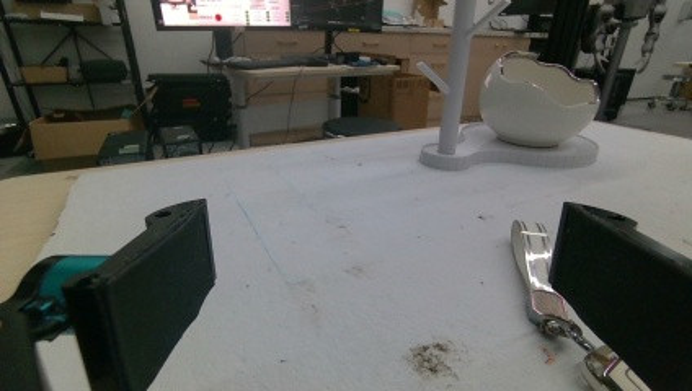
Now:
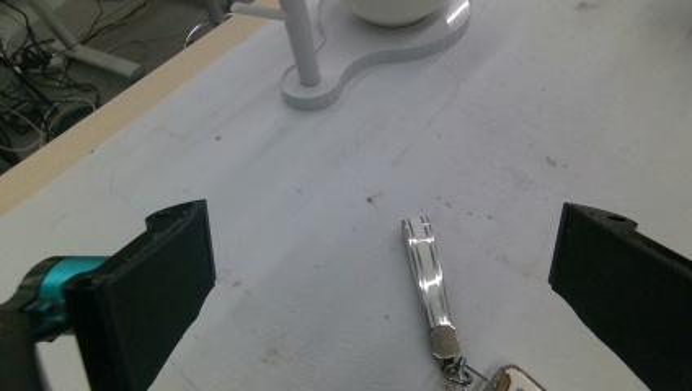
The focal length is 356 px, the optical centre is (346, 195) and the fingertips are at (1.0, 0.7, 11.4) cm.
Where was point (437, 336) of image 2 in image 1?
[539, 298]
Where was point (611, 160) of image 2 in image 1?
out of view
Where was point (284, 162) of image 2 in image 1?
[409, 184]
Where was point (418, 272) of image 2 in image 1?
[526, 249]
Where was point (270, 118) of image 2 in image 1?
[404, 165]
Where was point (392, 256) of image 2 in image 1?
[497, 250]
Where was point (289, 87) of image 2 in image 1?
[428, 150]
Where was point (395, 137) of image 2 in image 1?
[513, 195]
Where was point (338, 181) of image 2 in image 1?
[454, 203]
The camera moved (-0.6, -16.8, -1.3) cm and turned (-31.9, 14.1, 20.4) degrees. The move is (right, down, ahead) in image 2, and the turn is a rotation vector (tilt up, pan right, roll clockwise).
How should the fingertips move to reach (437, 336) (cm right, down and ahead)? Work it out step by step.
Same point in image 1: (539, 298)
Lens distortion: small
Corrected for the turn = (539, 298) rotated by (31.9, -14.1, -20.4) degrees = (430, 42)
Disparity in y = 42 − 336 = -294 px
Pixels from centre = 42 − 195 = -153 px
Depth = (focal length × move down − pixels from centre × move ahead) / disparity = (356 × (-16.8) − (-153) × (-1.3)) / (-294) = (-5980.8 − 198.9) / (-294) = -6179.7 / (-294) = 21.0 cm
Right of the camera = (x − centre x) × depth / focal length = (437 − 346) × 21.0 / 356 = 5.4 cm
Down from the camera = (y − centre y) × depth / focal length = (336 − 195) × 21.0 / 356 = 8.3 cm
From the fingertips = (right, down, depth) − fingertips = (5.4, 8.3, 21.0) − (1.0, 0.7, 11.4) = (4.4, 7.6, 9.6) cm
Would closing now pinch that exact spot? no
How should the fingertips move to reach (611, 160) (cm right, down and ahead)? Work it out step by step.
Same point in image 1: out of view, so can't triangulate
Estimated depth ≈ 27.5 cm
Right of the camera ≈ 20.7 cm
Down from the camera ≈ -2.8 cm
From the fingertips = (right, down, depth) − fingertips = (20.7, -2.8, 27.5) − (1.0, 0.7, 11.4) = (19.7, -3.5, 16.1) cm
Would closing now pinch that exact spot? no
